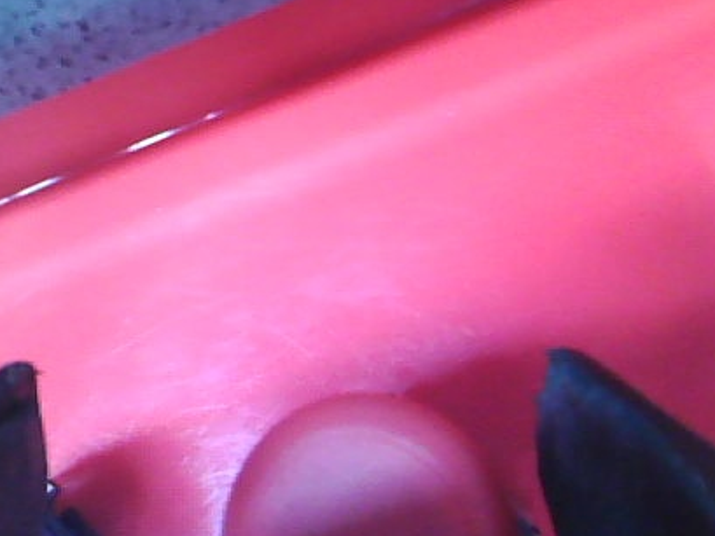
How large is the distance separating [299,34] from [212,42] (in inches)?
0.78

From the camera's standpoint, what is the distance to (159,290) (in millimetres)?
203

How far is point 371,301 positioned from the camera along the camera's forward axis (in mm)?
196

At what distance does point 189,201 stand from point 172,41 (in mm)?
60

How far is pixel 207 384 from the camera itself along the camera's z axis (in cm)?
19.8

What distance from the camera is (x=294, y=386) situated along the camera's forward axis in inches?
7.66

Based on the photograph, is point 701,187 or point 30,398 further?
point 701,187

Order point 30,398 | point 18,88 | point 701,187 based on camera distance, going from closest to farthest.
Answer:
point 30,398 → point 18,88 → point 701,187

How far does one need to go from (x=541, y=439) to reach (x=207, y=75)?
0.360ft

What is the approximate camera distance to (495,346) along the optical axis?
7.48 inches

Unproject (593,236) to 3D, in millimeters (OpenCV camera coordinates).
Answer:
(51, -7, 191)

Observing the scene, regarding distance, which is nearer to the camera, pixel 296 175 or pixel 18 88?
pixel 18 88

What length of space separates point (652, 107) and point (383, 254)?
0.067 m

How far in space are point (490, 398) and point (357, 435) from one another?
0.079 meters

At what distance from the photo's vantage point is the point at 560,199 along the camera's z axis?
0.636 ft

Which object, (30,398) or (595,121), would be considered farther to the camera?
(595,121)

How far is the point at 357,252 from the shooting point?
19.8 centimetres

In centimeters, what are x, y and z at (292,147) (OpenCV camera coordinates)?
(-1.5, -2.9, 20.5)

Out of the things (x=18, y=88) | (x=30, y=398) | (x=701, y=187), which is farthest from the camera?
(x=701, y=187)

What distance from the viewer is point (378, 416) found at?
0.115 m

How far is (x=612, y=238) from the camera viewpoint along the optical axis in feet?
0.626

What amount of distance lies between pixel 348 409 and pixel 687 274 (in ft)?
0.330

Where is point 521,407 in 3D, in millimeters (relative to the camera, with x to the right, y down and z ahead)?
(34, 29, 187)
